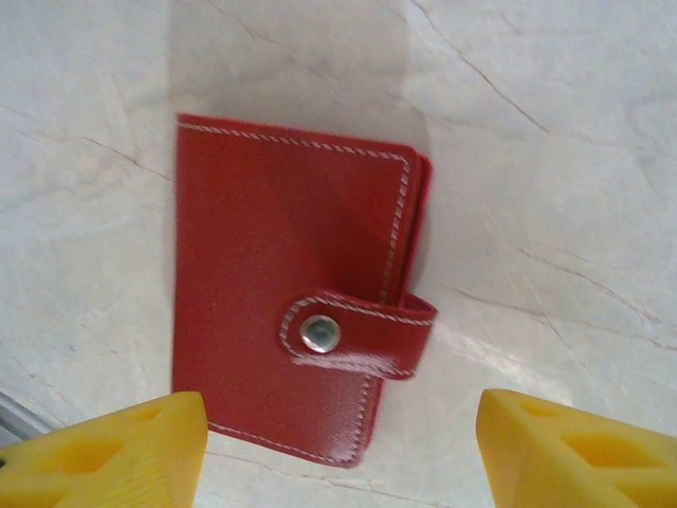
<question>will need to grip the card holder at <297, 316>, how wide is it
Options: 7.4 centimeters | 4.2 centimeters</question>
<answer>7.4 centimeters</answer>
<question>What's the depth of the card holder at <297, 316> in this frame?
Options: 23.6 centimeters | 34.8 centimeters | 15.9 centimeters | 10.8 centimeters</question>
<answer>10.8 centimeters</answer>
